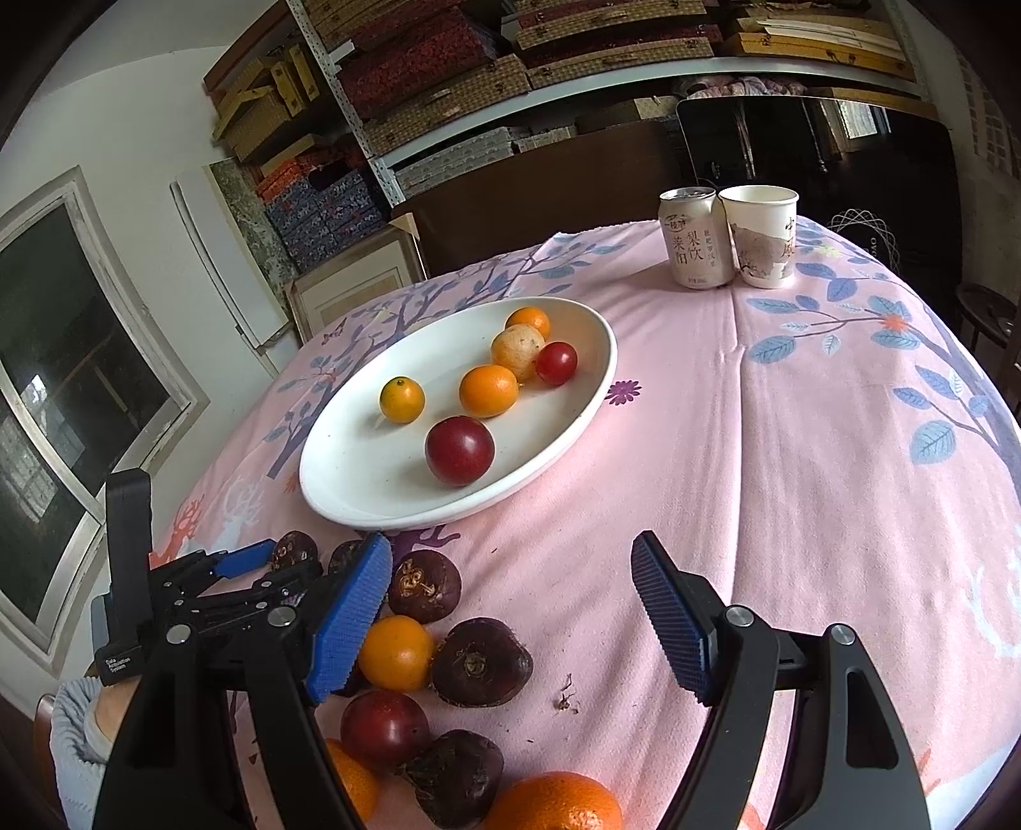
A curtain drawn across the picture starting from the left side would cover which first, the orange fruit at column 395, row 655 or the paper cup? the orange fruit
Which is horizontally closer to the image's right edge, the orange fruit at column 395, row 655 or the paper cup? the paper cup
Starting at the camera, which would the arm touch after the shorter straight move, the dark red tomato at column 459, row 445 or the orange fruit at column 395, row 655? the orange fruit
Would the paper cup need a longer hook than the orange fruit at column 395, row 655 to pull it in to the camera? yes
